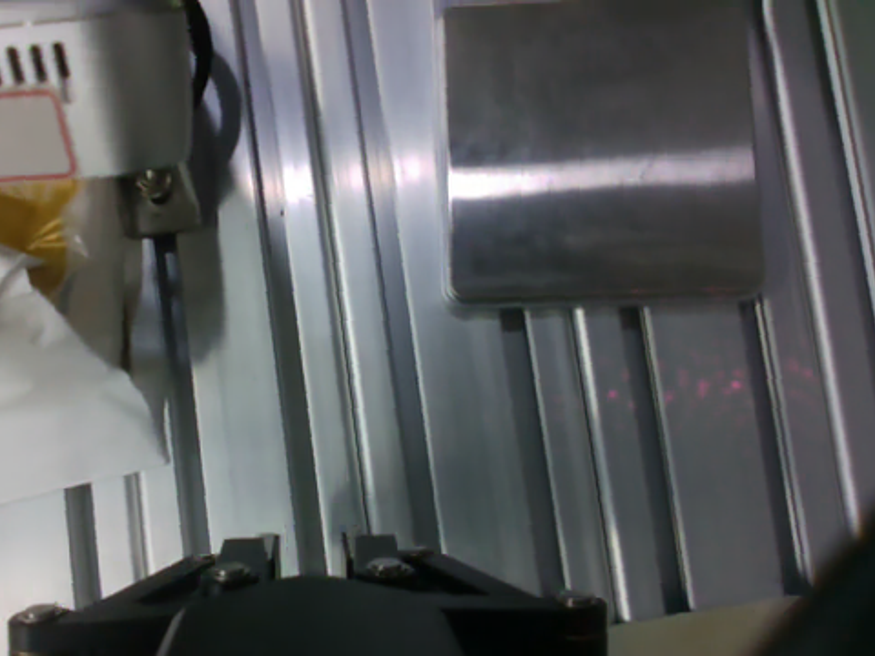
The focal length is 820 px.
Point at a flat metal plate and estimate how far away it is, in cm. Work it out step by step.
Pixel: (600, 155)
Edge pixels: (451, 153), (754, 144)
Size in the image = sqrt((754 - 451)^2 + (153 - 144)^2) = 303 px
Real size ≈ 9.5 cm
Distance from the camera = focal length * real size / size in the image = 820 * 9.5 / 303 = 25.7 cm
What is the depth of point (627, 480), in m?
0.28
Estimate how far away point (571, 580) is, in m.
0.27
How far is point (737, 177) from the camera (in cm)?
26.3
